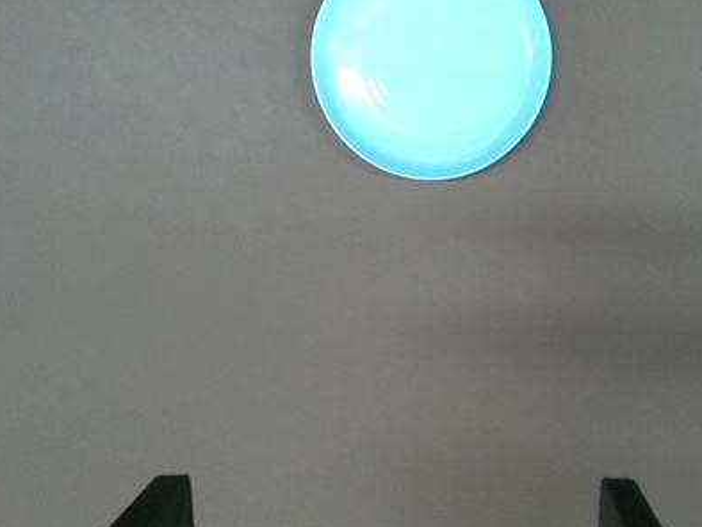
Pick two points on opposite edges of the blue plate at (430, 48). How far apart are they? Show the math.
Physical size ~ 18.6 cm
Opposite edges: (310, 56), (551, 56)
Size in the image = 551 - 310 = 241 px
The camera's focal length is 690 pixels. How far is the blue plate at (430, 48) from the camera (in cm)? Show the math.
Depth = focal length * physical size / size in the image = 690 * 18.6 / 241 = 53.3 cm
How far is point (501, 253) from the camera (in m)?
0.574
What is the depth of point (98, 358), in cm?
58.5
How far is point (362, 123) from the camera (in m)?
0.547
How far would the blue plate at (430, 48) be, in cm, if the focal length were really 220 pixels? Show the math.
Depth = focal length * physical size / size in the image = 220 * 18.6 / 241 = 17.0 cm
